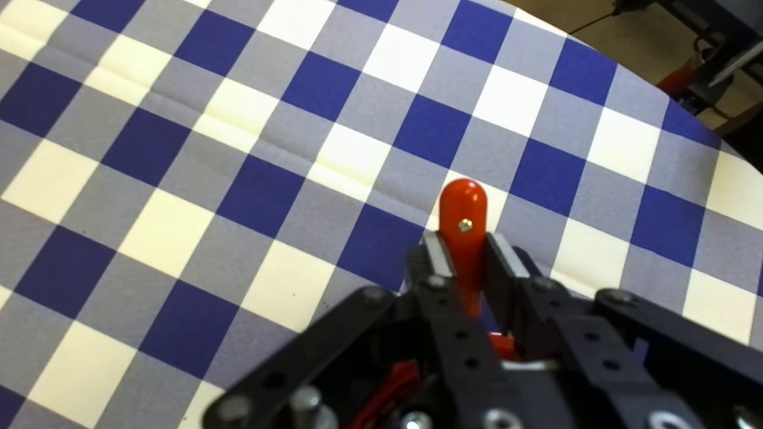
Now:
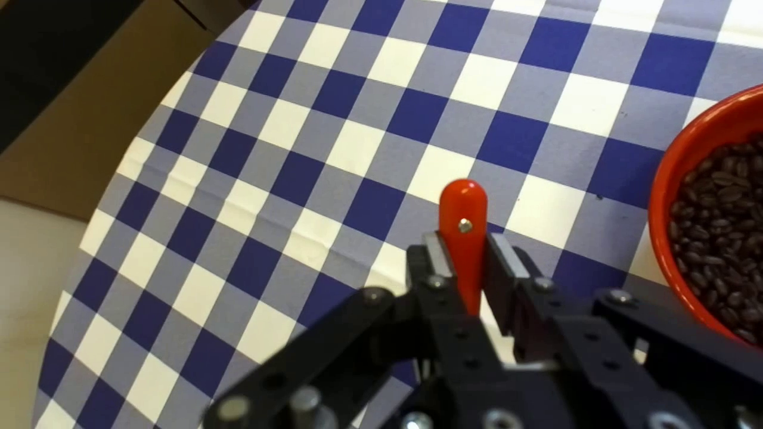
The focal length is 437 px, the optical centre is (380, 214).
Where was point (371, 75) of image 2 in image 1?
[7, 191]
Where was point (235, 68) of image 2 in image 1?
out of view
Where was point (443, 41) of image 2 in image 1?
[123, 160]
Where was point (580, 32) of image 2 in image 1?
[293, 186]
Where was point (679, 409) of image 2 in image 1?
on the gripper
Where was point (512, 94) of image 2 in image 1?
[201, 256]
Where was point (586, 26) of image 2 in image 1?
[301, 179]
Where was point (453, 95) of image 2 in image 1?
[123, 245]
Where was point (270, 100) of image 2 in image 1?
out of view
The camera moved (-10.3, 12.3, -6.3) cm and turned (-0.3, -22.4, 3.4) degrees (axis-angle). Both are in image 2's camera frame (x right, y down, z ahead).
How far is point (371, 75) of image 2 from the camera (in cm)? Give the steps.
In image 1: (7, 191)
Lens distortion: small
With the camera's turn undone = (7, 191) rotated by (0.3, 22.4, -3.4) degrees = (237, 207)
Disparity in x = 237 − 371 = -134 px
Pixels from centre = 237 − 380 = -143 px
Depth = (focal length × move right − pixels from centre × move ahead) ÷ disparity = (437 × (-10.3) − (-143) × (-6.3)) ÷ (-134) = (-4501.1 − 900.9) ÷ (-134) = -5402 ÷ (-134) = 40.3 cm
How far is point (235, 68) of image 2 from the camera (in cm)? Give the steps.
In image 1: out of view, so can't triangulate
Depth by eye ≈ 46.8 cm
